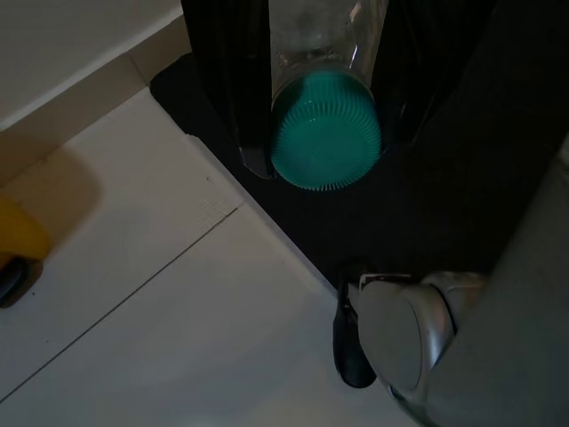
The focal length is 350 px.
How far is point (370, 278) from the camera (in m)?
0.36
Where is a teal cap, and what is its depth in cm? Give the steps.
Location: (326, 144)
Edges: (325, 70), (325, 189)
Span in pixels = 189 − 70 = 119 px
True span ≈ 2.9 cm
Depth = focal length × true span / span in pixels = 350 × 2.9 / 119 = 8.5 cm
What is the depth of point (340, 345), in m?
0.55
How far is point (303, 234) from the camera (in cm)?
60.0
